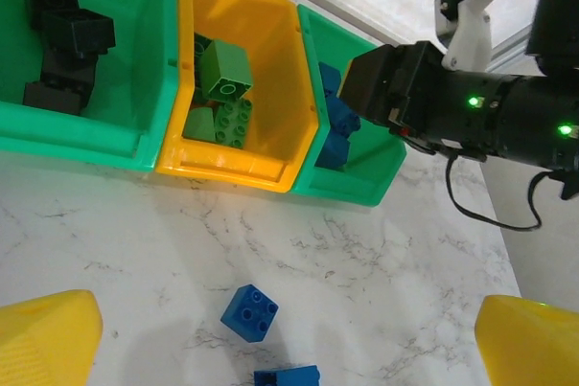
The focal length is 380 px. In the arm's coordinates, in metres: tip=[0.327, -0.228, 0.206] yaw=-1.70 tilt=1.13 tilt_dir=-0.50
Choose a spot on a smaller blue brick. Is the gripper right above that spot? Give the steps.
Smaller blue brick: at (250, 312)
Spot straight below the gripper: (101, 355)
Gap right in the picture ~ 0.092 m
Gap up in the picture ~ 0.034 m
Picture right, in the arm's axes = (cos(yaw), sin(yaw)) = (cos(-1.70), sin(-1.70)) = (-0.129, -0.992)
Picture up, in the arm's axes = (-sin(yaw), cos(yaw)) = (0.992, -0.129)
Move = gap right * picture right + gap up * picture up = 0.092 * (-0.129, -0.992) + 0.034 * (0.992, -0.129) = (0.022, -0.096) m
New position = tip + move = (0.327, -0.228) + (0.022, -0.096) = (0.349, -0.324) m
Distance to move = sqrt(0.022**2 + (-0.096)**2) = 0.098 m
Lined up (within 0.02 m)? 0.098 >= 0.02, so no
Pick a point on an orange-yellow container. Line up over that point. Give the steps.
Orange-yellow container: at (231, 10)
Spot straight below the gripper: (101, 355)
Gap right in the picture ~ 0.033 m
Gap up in the picture ~ 0.294 m
Picture right, in the arm's axes = (cos(yaw), sin(yaw)) = (cos(-1.70), sin(-1.70)) = (-0.129, -0.992)
Picture up, in the arm's axes = (-sin(yaw), cos(yaw)) = (0.992, -0.129)
Move = gap right * picture right + gap up * picture up = 0.033 * (-0.129, -0.992) + 0.294 * (0.992, -0.129) = (0.287, -0.071) m
New position = tip + move = (0.327, -0.228) + (0.287, -0.071) = (0.614, -0.299) m
Distance to move = sqrt(0.287**2 + (-0.071)**2) = 0.296 m
Lined up before the move (within 0.02 m)? 0.296 >= 0.02, so no
